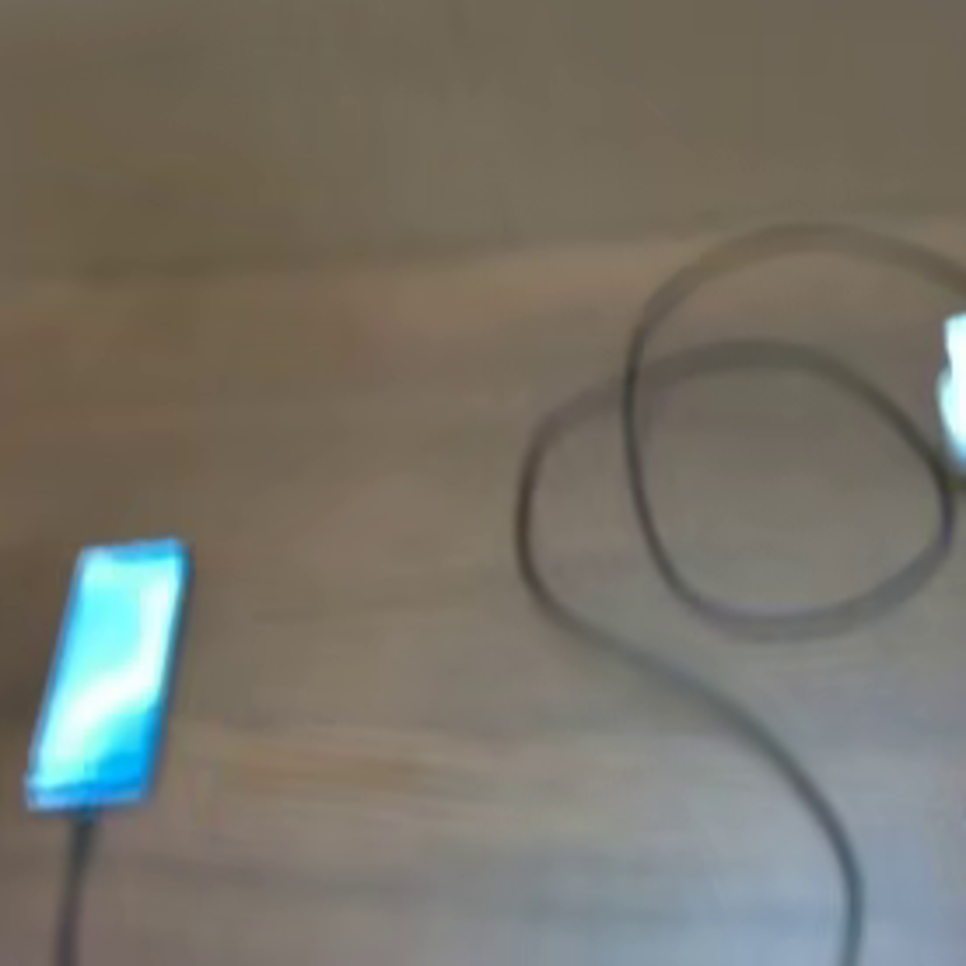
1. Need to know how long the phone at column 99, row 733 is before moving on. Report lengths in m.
0.166 m
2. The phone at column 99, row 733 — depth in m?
0.658 m
